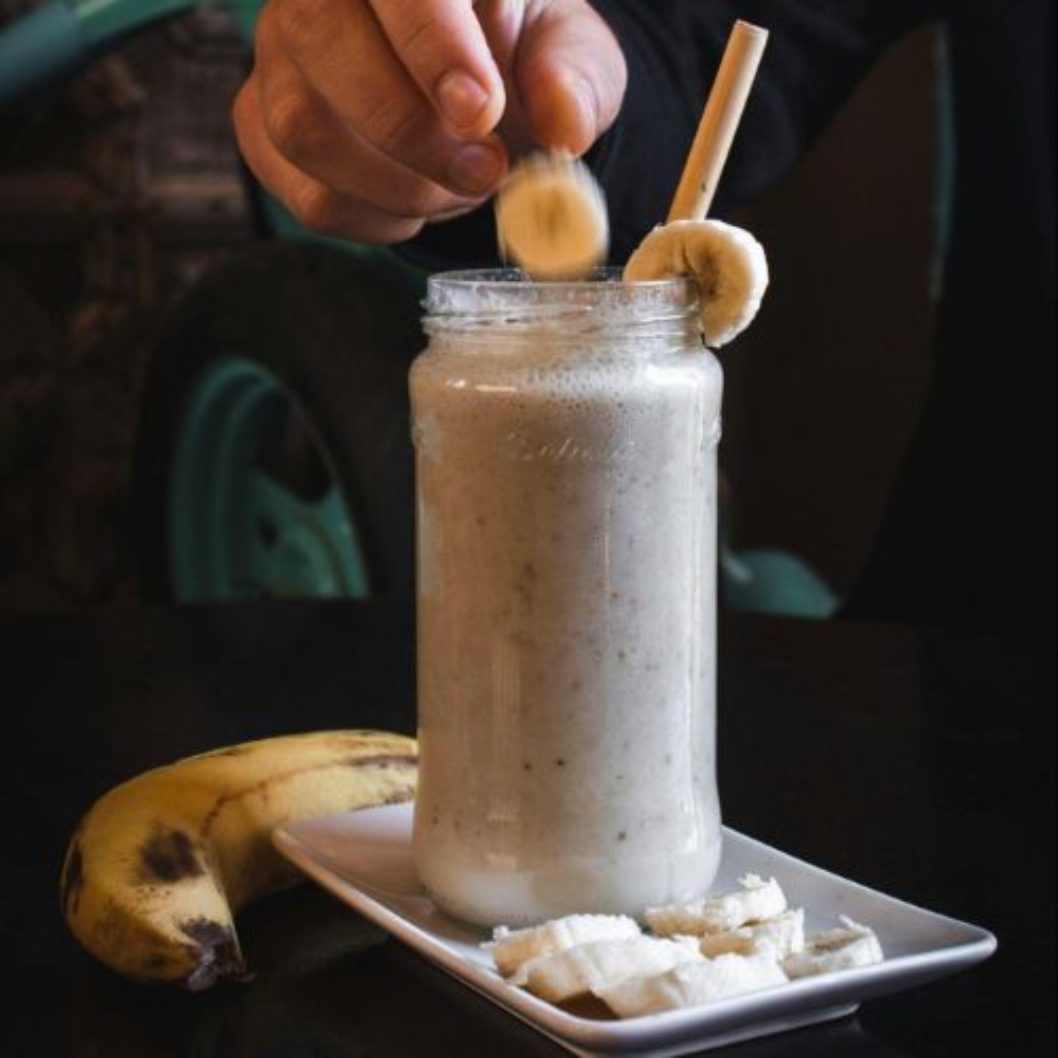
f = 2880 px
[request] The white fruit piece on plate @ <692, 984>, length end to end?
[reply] 42 millimetres.
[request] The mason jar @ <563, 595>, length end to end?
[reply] 160 millimetres.
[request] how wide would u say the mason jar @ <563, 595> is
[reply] 73 millimetres.
